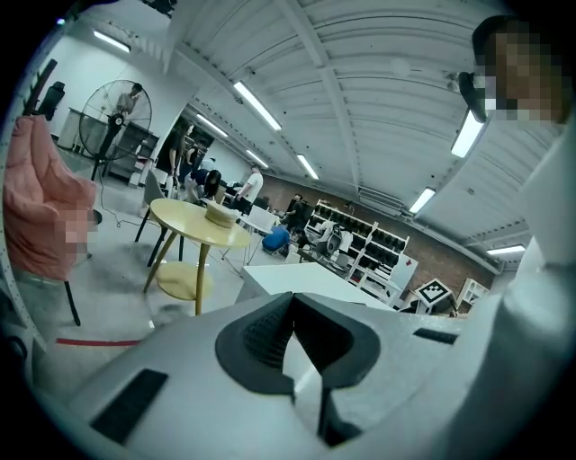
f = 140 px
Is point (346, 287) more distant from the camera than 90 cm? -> no
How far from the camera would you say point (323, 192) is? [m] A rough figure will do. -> 4.55 m
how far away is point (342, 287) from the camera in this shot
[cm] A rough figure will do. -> 61 cm
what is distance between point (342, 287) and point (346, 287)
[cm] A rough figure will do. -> 5 cm
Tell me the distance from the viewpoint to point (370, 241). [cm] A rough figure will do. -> 340 cm
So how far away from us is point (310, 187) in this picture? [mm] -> 4649 mm
